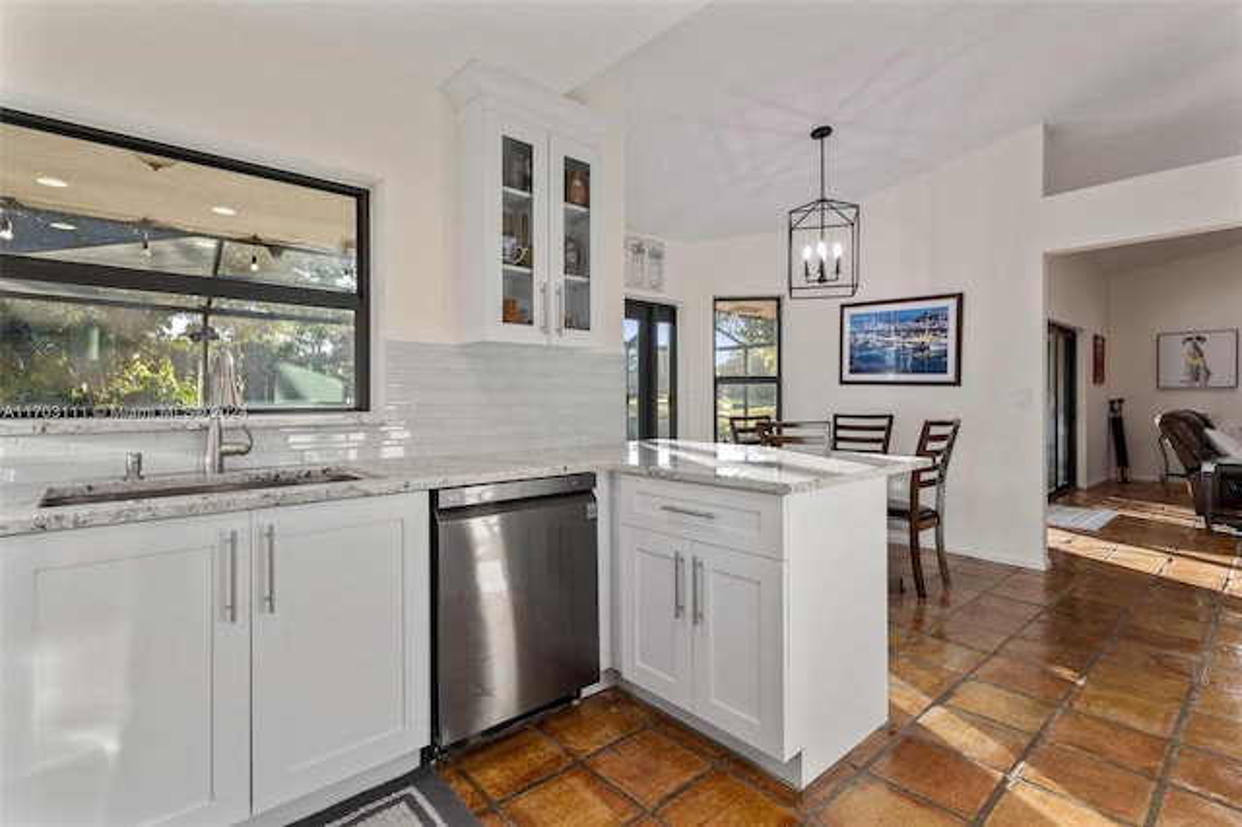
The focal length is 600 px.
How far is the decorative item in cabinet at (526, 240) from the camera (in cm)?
243.9
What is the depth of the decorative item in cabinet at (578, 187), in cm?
258.0
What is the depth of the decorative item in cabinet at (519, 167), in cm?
242.0
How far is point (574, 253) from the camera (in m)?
2.615
